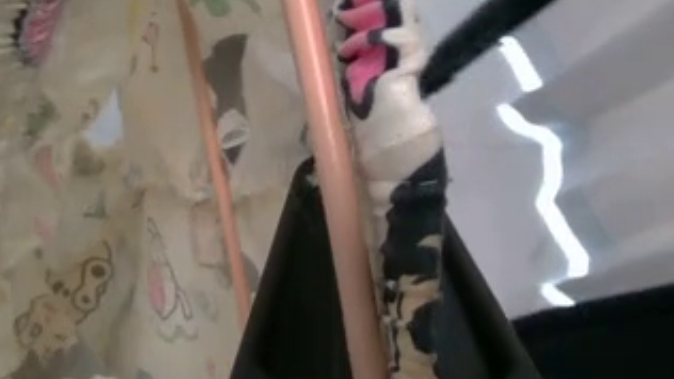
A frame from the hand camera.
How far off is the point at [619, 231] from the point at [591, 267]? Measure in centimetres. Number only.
9.7
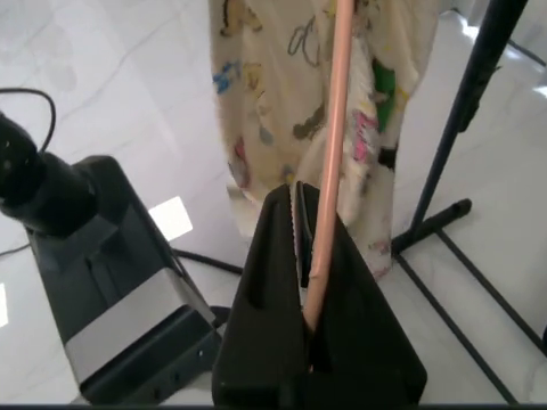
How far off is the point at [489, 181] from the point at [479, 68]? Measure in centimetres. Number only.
67.5
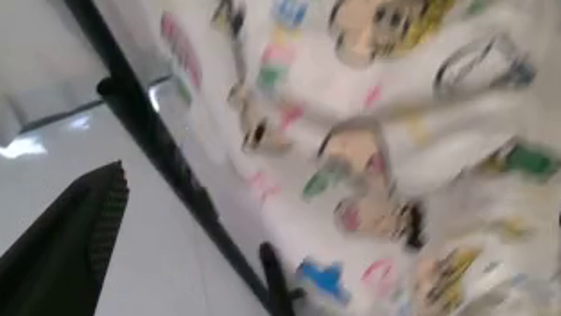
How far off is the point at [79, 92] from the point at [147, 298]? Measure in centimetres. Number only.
64.2
